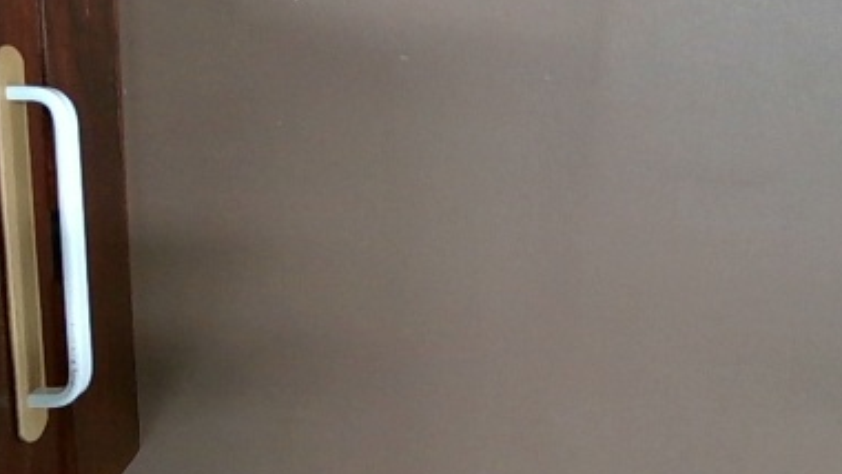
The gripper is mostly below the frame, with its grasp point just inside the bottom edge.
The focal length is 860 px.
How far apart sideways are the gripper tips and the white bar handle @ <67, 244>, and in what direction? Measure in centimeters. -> 16.0 centimeters to the left, more or less.
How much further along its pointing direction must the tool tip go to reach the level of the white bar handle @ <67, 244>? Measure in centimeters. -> The white bar handle @ <67, 244>: 28.3 centimeters.
